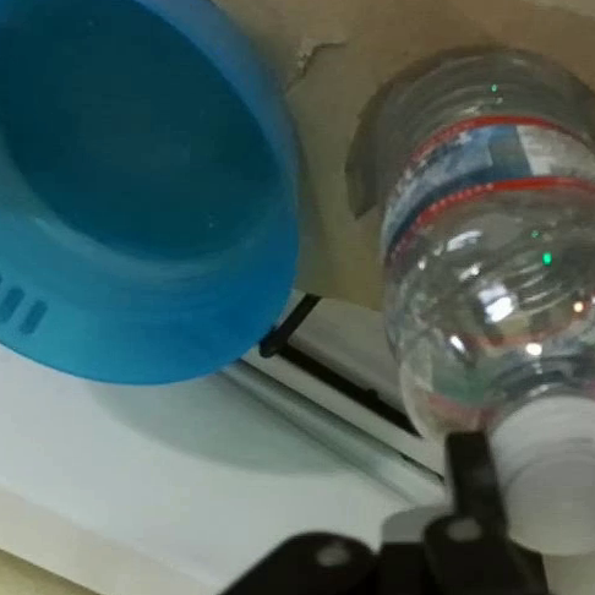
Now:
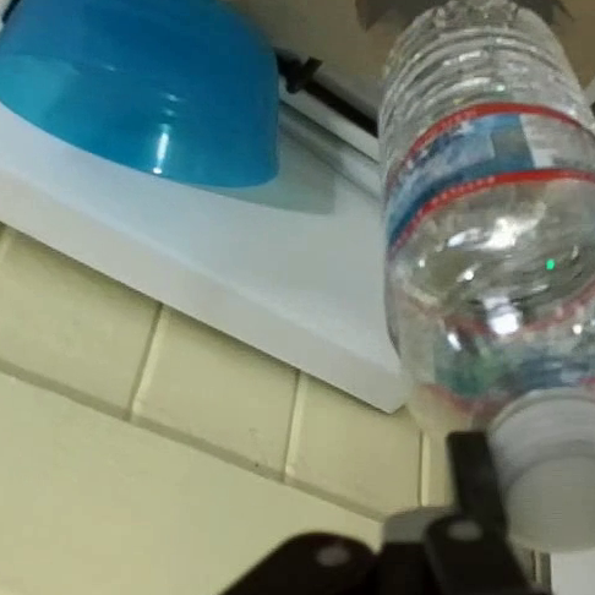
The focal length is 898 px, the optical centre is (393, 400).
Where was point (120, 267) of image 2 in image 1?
[61, 559]
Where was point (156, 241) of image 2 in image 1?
[106, 527]
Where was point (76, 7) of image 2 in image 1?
[24, 262]
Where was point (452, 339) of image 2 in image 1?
moved
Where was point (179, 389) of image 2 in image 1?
out of view
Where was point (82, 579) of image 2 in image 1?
out of view
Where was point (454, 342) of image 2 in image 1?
moved
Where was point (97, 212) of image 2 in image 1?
[37, 495]
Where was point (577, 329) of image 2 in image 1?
moved
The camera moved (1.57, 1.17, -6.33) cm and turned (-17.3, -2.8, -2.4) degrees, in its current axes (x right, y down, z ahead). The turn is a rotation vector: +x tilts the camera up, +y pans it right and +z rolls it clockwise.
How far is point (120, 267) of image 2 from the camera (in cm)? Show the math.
Match in image 1: (61, 559)
Lens distortion: small
Corrected for the turn = (61, 559) rotated by (17.3, 2.8, 2.4) degrees = (111, 272)
Parallax in x = 111 - 120 = -9 px, too small to triangulate
Estimated depth ~ 43.6 cm
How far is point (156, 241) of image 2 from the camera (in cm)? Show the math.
Match in image 1: (106, 527)
Lens distortion: small
Corrected for the turn = (106, 527) rotated by (17.3, 2.8, 2.4) degrees = (153, 243)
Parallax in x = 153 - 156 = -3 px, too small to triangulate
Estimated depth ~ 42.8 cm
